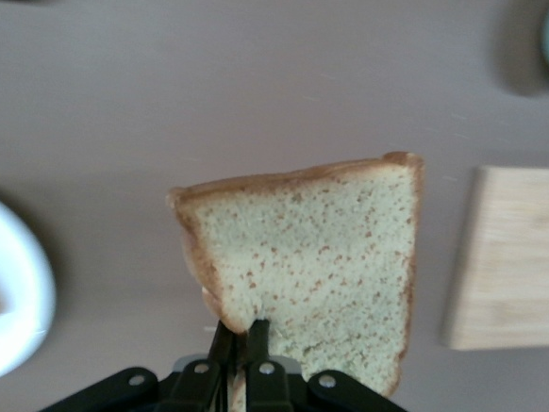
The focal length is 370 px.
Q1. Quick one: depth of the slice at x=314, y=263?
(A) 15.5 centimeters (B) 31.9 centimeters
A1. A

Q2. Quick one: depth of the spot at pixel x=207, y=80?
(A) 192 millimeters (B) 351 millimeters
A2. B

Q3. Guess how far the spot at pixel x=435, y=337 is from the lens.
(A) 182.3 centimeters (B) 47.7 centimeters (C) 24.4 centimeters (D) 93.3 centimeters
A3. B

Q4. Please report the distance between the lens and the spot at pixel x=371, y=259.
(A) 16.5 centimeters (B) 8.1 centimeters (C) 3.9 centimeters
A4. A

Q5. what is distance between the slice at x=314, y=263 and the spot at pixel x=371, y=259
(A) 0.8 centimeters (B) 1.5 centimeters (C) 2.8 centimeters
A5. C

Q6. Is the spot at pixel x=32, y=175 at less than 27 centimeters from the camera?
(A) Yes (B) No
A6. B

